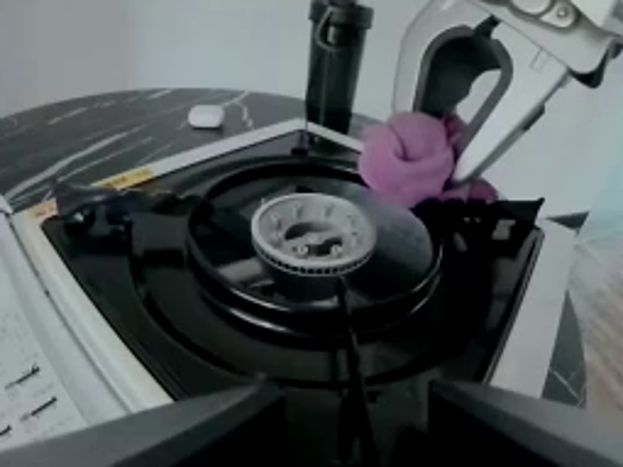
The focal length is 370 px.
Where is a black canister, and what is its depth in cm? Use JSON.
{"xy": [343, 20], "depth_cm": 44.6}
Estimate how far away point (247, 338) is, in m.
0.13
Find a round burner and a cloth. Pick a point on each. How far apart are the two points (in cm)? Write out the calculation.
Round burner: pixel (304, 233), depth ≈ 20.2 cm
Cloth: pixel (409, 155), depth ≈ 19.9 cm
Gap across the image ≈ 7.2 cm
Depth gap = 20.2 - 19.9 = 0.3 cm
Straight-line distance = √(gap across the image² + depth gap²) = √(7.2² + 0.3²) = 7.2 cm
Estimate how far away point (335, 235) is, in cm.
20.3
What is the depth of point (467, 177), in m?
0.22
